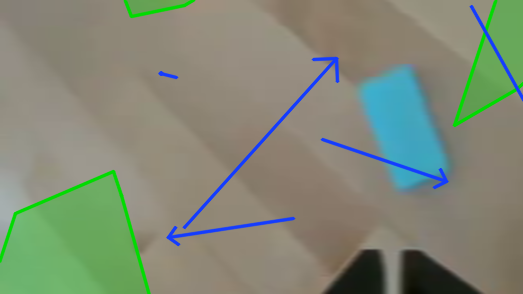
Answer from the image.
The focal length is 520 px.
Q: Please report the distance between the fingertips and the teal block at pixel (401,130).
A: Close to 17.2 centimetres.
